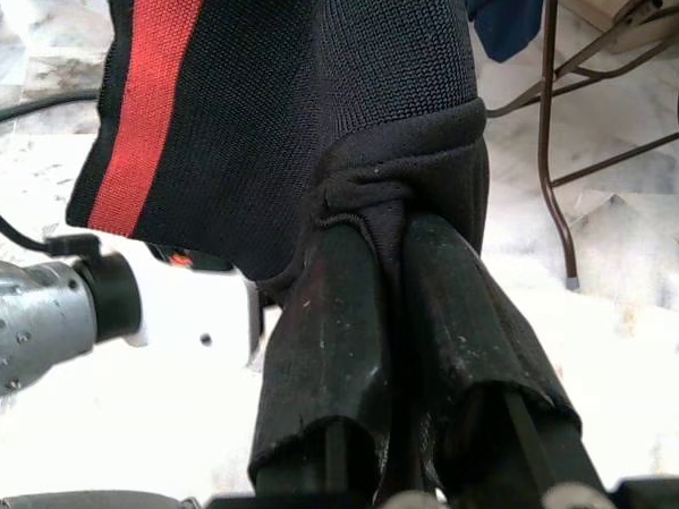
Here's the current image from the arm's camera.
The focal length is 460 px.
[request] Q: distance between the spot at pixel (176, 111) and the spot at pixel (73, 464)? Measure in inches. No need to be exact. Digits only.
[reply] 36
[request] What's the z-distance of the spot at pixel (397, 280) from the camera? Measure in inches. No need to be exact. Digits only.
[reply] 3
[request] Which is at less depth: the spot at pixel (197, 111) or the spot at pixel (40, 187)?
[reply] spot at pixel (197, 111)
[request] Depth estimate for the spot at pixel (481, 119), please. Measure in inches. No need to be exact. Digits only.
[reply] 3
